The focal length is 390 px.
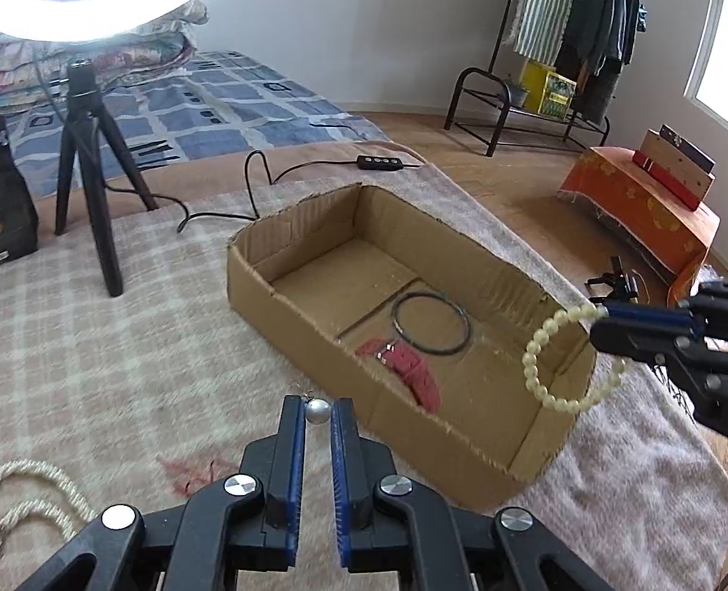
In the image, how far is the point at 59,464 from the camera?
0.170 m

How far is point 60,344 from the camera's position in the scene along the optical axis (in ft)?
0.752

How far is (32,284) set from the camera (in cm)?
25.9

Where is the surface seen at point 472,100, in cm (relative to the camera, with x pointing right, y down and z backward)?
(66.1, -113.9, -204.0)

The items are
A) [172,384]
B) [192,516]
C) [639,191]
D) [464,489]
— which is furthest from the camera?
[639,191]

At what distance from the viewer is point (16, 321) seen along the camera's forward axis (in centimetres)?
22.7

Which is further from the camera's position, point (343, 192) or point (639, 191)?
point (639, 191)

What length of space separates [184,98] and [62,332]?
0.680m

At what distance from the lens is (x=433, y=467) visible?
0.708 ft

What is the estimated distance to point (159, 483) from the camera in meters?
0.185

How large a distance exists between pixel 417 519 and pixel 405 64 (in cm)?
206.6

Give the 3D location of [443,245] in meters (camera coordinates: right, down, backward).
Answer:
(0.071, -0.045, -0.344)

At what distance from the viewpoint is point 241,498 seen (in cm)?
6.9

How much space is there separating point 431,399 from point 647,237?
5.127 feet

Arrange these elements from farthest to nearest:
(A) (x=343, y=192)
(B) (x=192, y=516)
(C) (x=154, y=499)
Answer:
(A) (x=343, y=192) → (C) (x=154, y=499) → (B) (x=192, y=516)

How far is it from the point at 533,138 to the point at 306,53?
1540 mm

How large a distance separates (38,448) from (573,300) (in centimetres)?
51.7

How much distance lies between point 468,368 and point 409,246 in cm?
12.8

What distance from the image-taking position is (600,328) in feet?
0.523

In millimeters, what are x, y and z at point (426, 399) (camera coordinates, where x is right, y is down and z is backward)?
(36, 59, -217)

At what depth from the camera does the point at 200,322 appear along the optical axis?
27.9cm

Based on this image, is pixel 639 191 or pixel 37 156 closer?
pixel 37 156

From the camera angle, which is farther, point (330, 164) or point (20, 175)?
point (330, 164)
